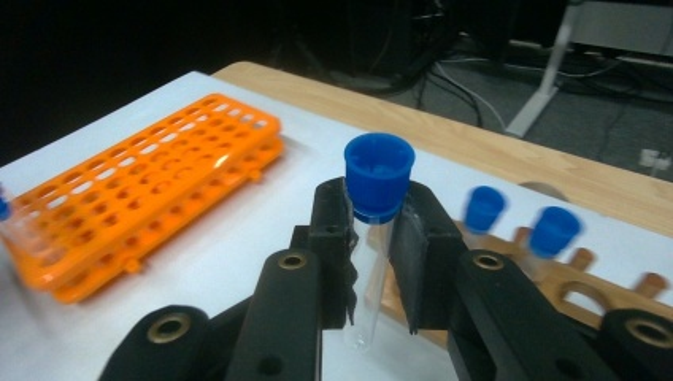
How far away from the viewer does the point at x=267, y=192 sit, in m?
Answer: about 0.351 m
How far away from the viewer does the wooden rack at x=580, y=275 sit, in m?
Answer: about 0.161 m
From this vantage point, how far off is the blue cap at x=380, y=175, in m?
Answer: about 0.071 m
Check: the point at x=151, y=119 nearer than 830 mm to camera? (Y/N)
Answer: Y
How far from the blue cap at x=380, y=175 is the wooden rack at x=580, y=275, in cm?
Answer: about 14.6 cm
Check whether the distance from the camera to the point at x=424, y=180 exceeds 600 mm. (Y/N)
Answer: N
